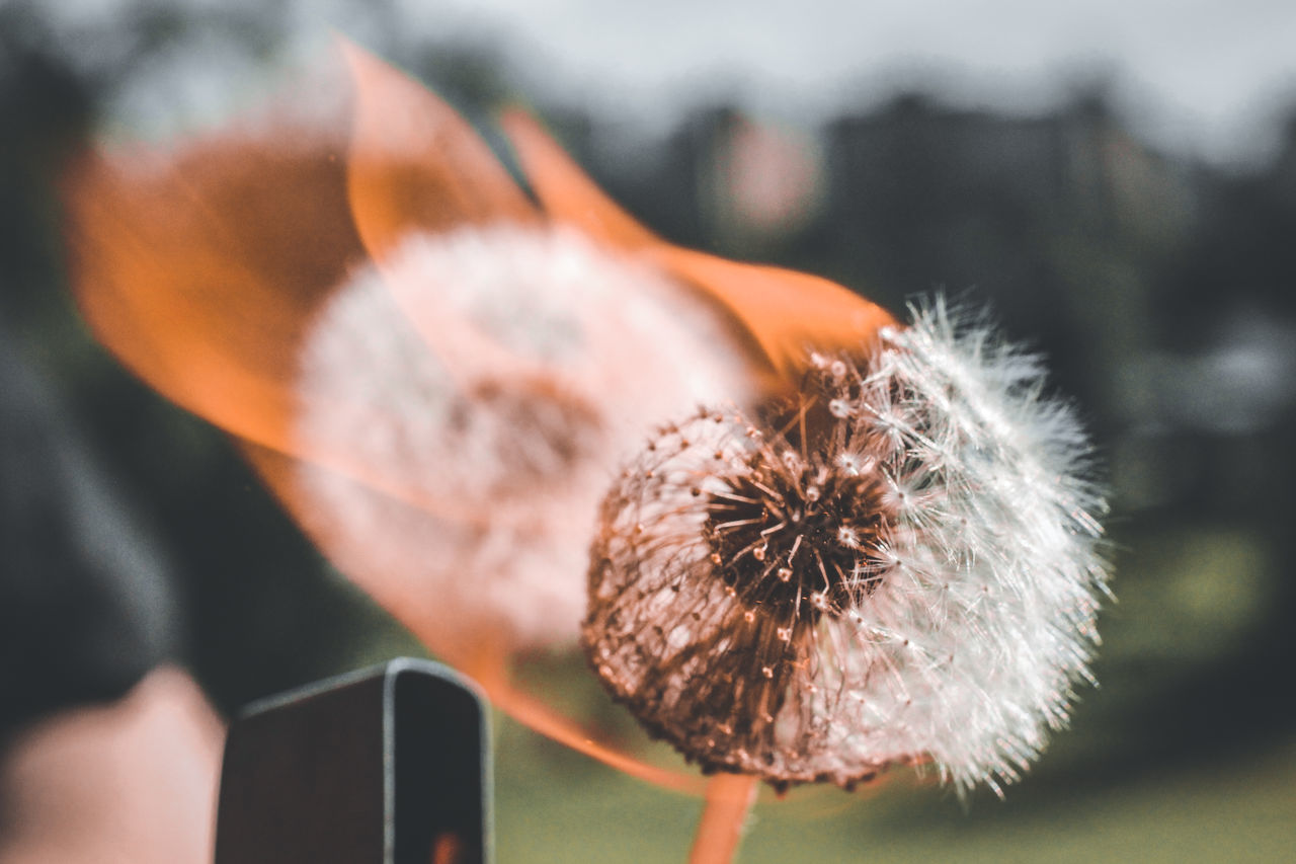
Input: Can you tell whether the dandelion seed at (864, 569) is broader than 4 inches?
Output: No.
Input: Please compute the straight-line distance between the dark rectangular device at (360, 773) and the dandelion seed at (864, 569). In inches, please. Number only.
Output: 2
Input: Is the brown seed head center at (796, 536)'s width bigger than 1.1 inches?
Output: No.
